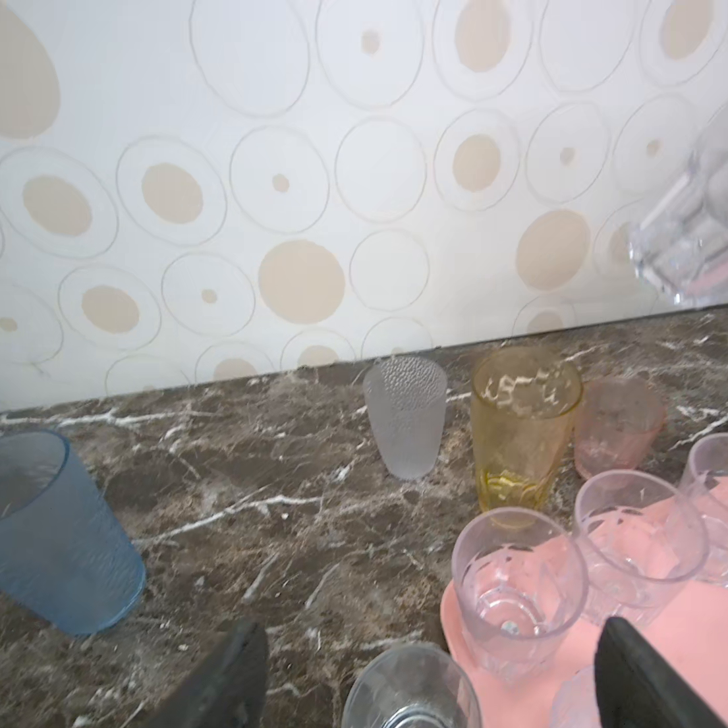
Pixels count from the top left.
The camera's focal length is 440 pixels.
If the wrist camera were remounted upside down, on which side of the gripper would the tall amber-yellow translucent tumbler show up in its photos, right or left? left
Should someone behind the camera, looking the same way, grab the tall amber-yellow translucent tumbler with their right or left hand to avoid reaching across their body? right
